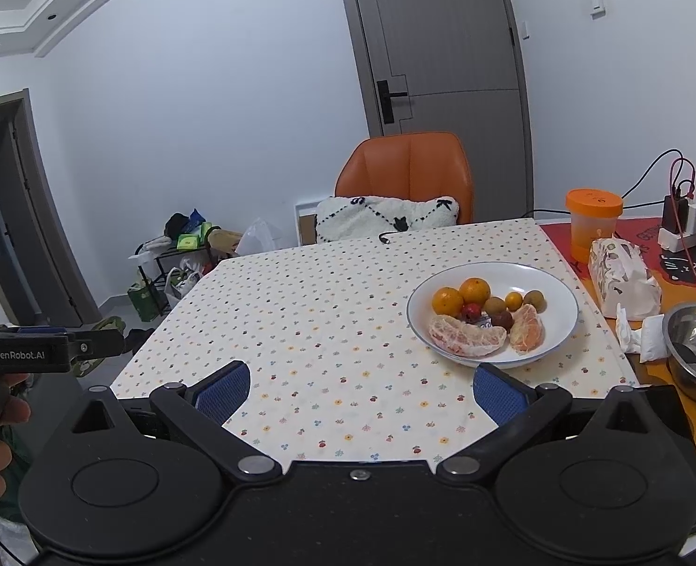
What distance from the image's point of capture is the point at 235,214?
6.607 ft

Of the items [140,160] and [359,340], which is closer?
[359,340]

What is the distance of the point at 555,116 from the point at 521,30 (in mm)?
539

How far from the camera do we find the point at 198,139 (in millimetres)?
1814

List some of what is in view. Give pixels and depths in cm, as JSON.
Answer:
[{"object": "white plate", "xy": [556, 294], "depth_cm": 37.6}, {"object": "patterned tissue pack", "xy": [624, 275], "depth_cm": 32.7}, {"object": "orange-lidded cup", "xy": [594, 224], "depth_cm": 43.2}]

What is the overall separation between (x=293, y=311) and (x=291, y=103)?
1.543 metres

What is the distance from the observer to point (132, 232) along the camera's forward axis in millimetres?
2155

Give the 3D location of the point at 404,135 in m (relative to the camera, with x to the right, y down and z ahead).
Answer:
(0.192, -0.504, 1.113)

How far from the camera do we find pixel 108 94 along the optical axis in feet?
5.506

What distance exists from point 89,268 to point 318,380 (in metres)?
2.828

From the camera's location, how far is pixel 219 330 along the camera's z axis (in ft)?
1.702

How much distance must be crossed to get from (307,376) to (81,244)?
2795 millimetres

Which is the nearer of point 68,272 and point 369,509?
point 369,509

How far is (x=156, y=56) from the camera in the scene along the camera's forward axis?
1.564 metres

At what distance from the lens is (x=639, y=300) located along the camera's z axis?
32.1cm

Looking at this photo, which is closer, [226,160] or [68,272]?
[226,160]

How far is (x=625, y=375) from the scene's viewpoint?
0.876 ft

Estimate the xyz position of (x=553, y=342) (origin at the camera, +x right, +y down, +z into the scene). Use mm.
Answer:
(216, 63, 321)
